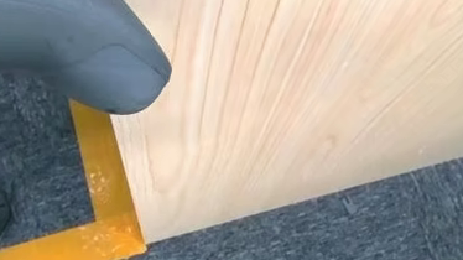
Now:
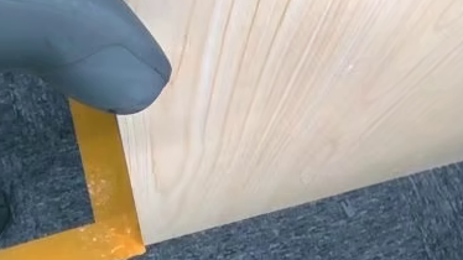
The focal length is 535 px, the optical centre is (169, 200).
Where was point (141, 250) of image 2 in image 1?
[142, 249]
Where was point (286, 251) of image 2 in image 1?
[287, 249]
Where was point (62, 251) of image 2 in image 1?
[63, 251]
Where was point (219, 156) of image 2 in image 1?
[217, 155]
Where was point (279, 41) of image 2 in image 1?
[271, 39]
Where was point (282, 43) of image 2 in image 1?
[275, 42]
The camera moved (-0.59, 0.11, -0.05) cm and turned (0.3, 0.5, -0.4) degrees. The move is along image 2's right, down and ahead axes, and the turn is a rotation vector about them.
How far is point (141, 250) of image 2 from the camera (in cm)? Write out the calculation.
Same point in image 1: (142, 249)
Lens distortion: small
With the camera's turn undone = (142, 249) rotated by (-0.3, -0.5, 0.4) degrees = (137, 252)
Parallax in x = 137 - 141 = -4 px, too small to triangulate
Depth by eye ≈ 74.4 cm
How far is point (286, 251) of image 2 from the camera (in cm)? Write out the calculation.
Same point in image 1: (287, 249)
Lens distortion: small
With the camera's turn undone = (287, 249) rotated by (-0.3, -0.5, 0.4) degrees = (282, 253)
Parallax in x = 282 - 286 = -4 px, too small to triangulate
Depth by eye ≈ 75.0 cm
